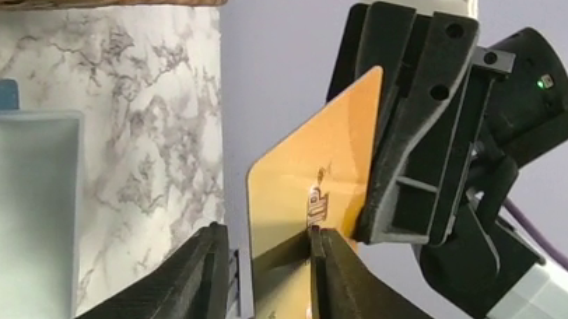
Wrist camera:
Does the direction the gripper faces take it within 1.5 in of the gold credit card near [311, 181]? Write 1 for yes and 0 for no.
1
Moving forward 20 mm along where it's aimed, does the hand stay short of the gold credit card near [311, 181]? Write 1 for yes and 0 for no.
0
